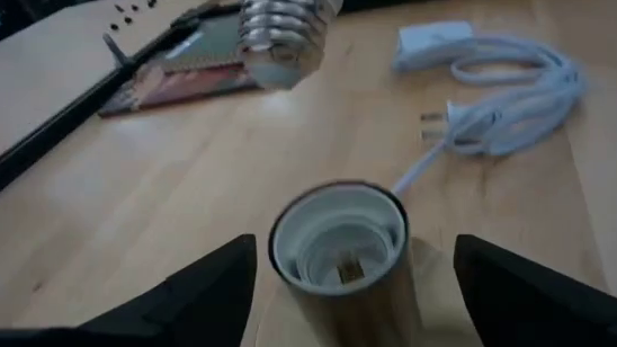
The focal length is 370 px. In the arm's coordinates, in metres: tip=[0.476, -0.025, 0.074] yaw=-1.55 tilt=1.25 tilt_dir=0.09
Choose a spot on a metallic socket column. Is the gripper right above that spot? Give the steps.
Metallic socket column: pixel (339, 232)
Going straight down, the gripper lands at: (360, 270)
Error right in the picture ≈ -0.005 m
Error up in the picture ≈ 0.010 m
Picture right, in the arm's axes = (cos(yaw), sin(yaw)) = (cos(-1.55), sin(-1.55)) = (0.021, -1.000)
Picture up, in the arm's axes = (-sin(yaw), cos(yaw)) = (1.000, 0.021)
Move = error right × picture right + error up × picture up = -0.005 × (0.021, -1.000) + 0.010 × (1.000, 0.021) = (0.010, 0.005) m
Goal = tip + move = (0.476, -0.025) + (0.010, 0.005) = (0.486, -0.020) m
Length of the move = √(0.010² + 0.005²) = 0.011 m
Lined up (within 0.02 m)? 0.011 < 0.02, so yes
